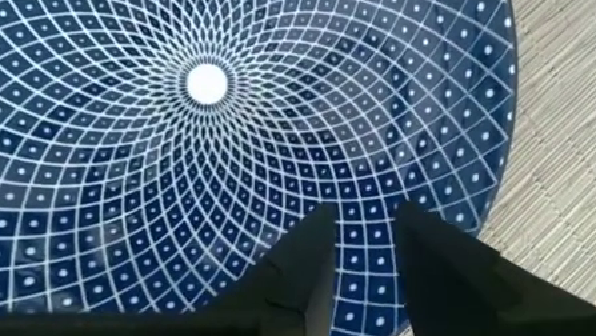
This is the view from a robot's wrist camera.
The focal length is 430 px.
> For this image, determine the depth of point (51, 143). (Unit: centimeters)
It's about 13.5cm away.
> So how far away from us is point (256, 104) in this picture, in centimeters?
14.7cm or so.
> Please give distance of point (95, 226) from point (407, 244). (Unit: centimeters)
Roughly 9.9cm.
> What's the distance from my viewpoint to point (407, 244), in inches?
Somewhere near 3.6in.
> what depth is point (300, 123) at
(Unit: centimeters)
Around 15.1cm.
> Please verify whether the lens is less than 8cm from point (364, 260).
no
